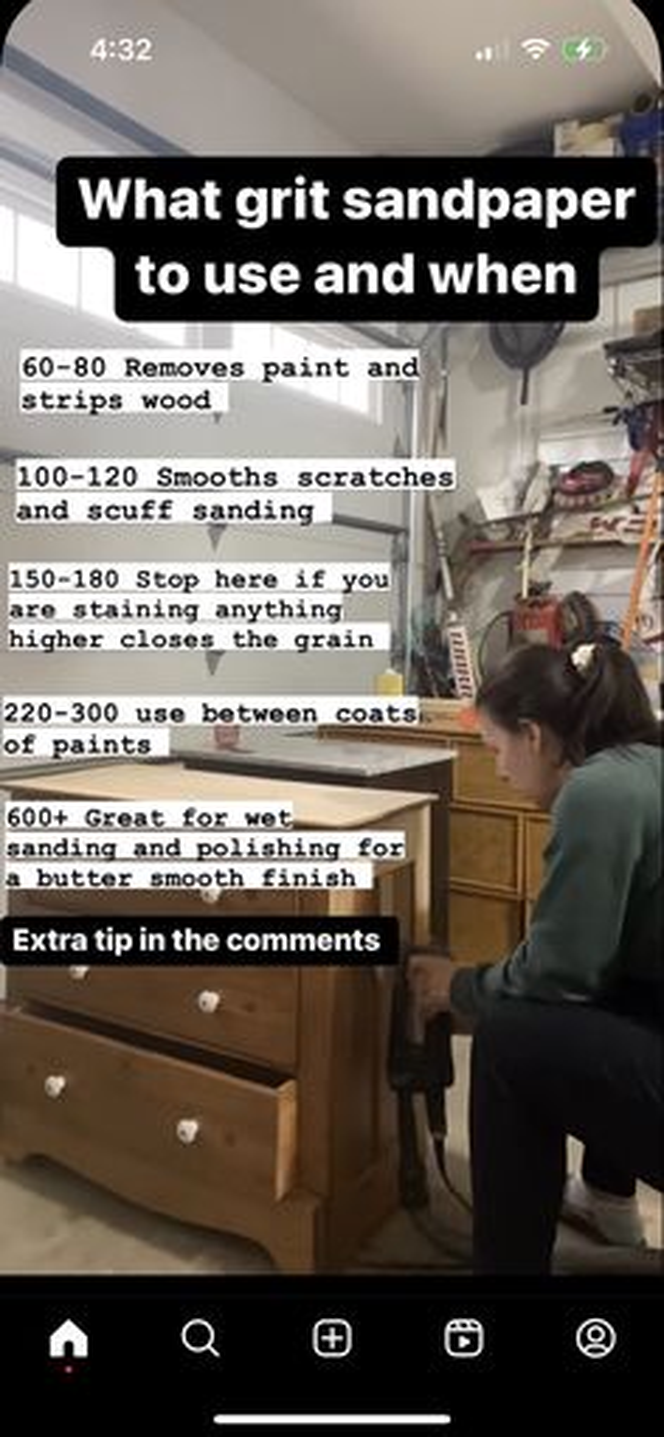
Depth to the wooden dresser at x=479, y=836, please. (in metres) Return JSON. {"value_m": 2.08}
